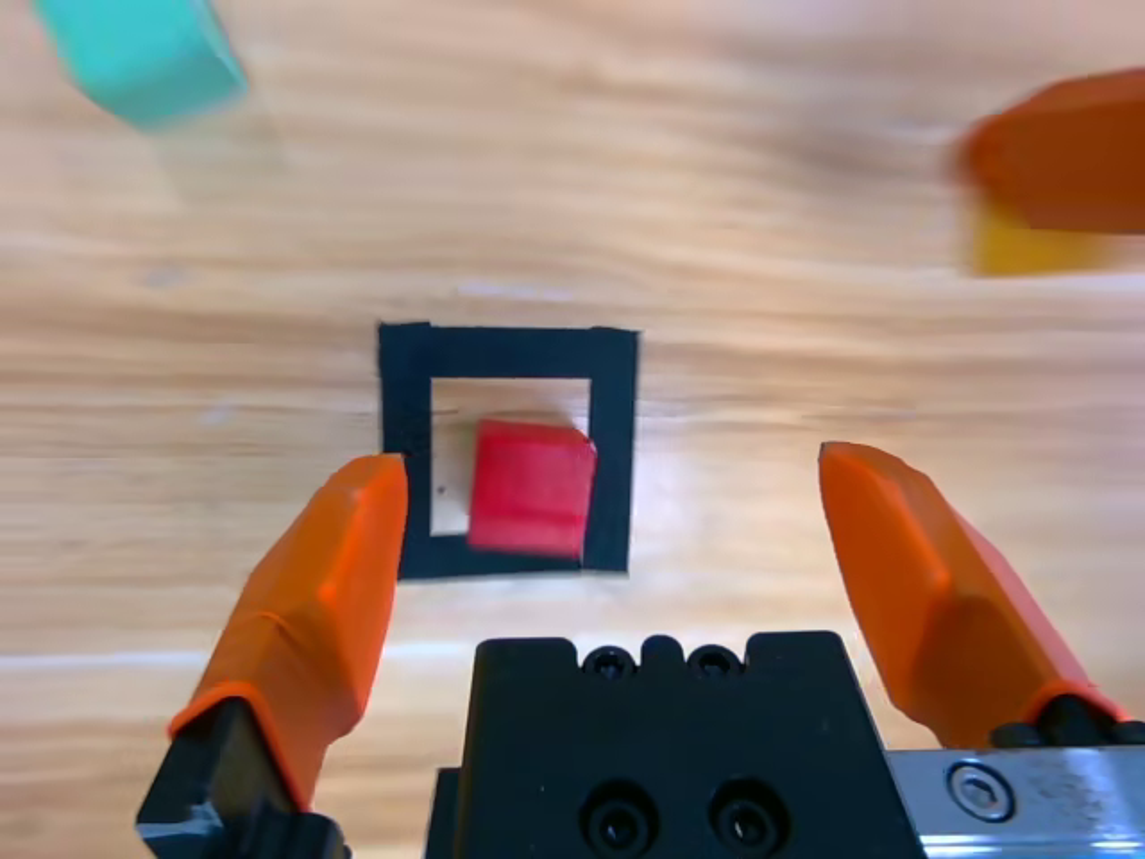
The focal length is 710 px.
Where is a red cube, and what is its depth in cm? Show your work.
Pixel: (534, 466)
Edge pixels: (474, 483), (588, 494)
Size in the image = sqrt((588 - 474)^2 + (494 - 483)^2) = 115 px
Physical size: about 4.0 cm
Distance = focal length * physical size / size in the image = 710 * 4.0 / 115 = 24.7 cm
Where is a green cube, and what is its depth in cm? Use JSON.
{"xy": [152, 61], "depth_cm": 20.7}
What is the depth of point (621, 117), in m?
0.270
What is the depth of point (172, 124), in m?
0.247
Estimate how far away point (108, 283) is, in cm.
25.1
